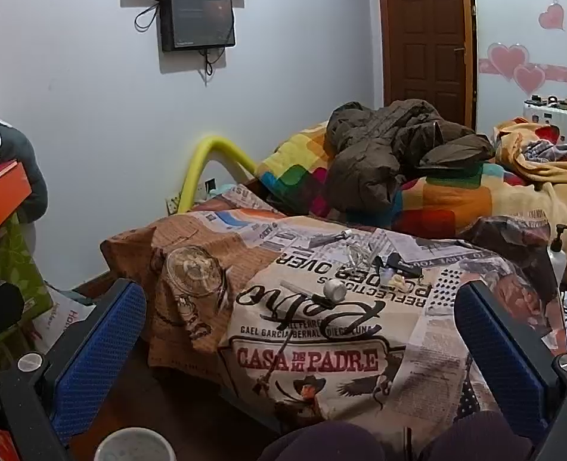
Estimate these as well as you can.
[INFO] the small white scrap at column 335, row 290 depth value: 24.7 inches.
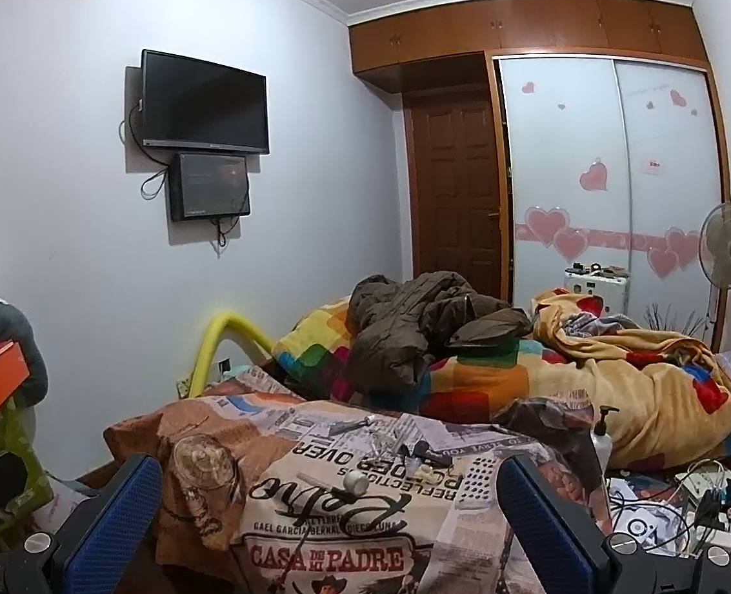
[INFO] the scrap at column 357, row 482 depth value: 22.4 inches.
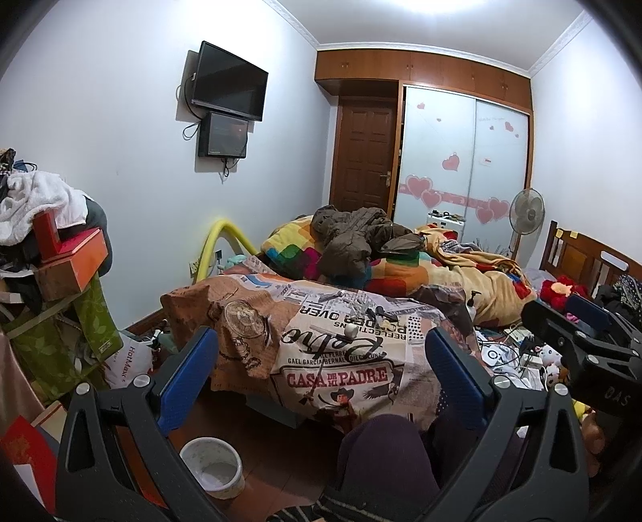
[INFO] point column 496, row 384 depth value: 2.5 inches.
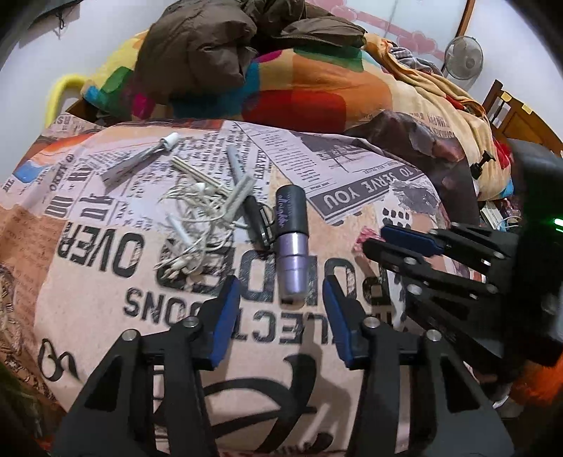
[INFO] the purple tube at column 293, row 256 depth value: 5.7 inches.
